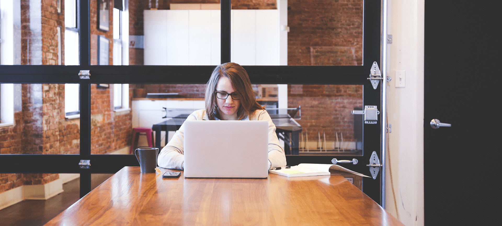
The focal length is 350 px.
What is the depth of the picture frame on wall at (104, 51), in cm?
255.5
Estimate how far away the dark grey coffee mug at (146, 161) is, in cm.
154.6
